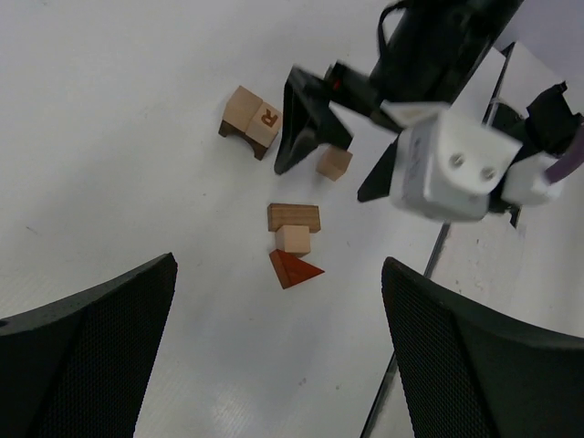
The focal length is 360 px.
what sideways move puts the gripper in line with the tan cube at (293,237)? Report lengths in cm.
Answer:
right 0.7cm
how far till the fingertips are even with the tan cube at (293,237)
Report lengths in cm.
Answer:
14.7cm
